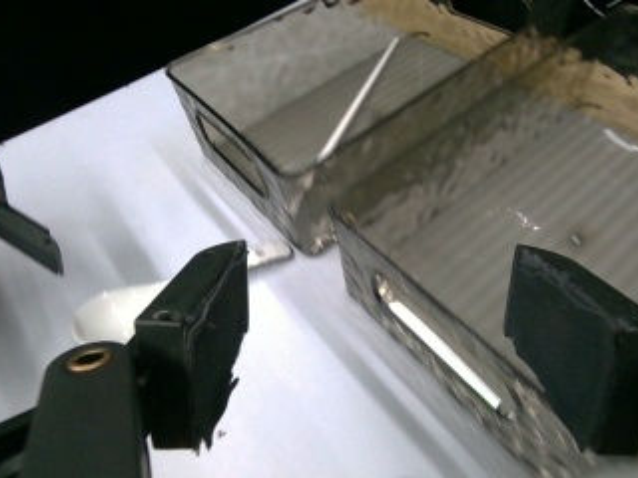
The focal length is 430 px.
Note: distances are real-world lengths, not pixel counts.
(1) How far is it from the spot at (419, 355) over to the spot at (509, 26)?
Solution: about 29.9 cm
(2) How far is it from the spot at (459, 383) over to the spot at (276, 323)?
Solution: about 11.1 cm
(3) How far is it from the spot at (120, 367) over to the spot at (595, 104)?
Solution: about 37.8 cm
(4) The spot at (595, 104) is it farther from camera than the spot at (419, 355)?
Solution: yes
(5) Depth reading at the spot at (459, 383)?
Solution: about 20.2 cm
